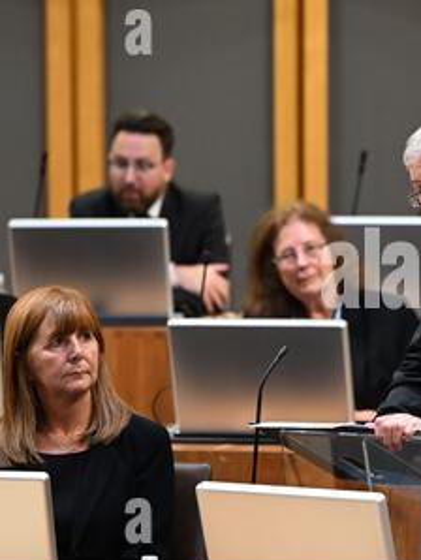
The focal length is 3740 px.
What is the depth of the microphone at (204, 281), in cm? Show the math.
Opposite edges: (205, 249), (206, 313)
True span across the view: about 21.9 cm
Span in pixels = sqrt((206 - 205)^2 + (313 - 249)^2) = 64 px
Distance = focal length * true span / span in pixels = 3740 * 21.9 / 64 = 1279.8 cm
